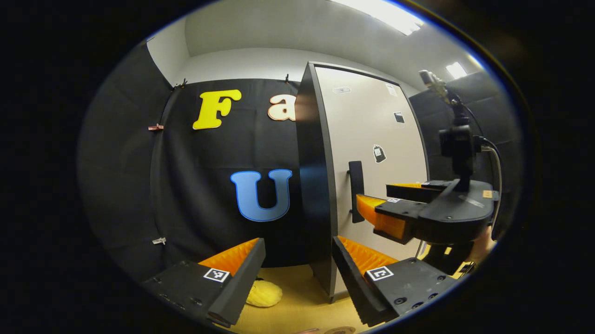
How far off is the surface at (278,275) from whoever took this picture, in inches? Just the number.
Answer: 24.1
I need to know which of the handle at (356,190) and the cabinet at (311,185) is farther from the camera.
Answer: cabinet
which is nearer, the surface at (366,251) or the surface at (223,170)
Answer: surface at (366,251)
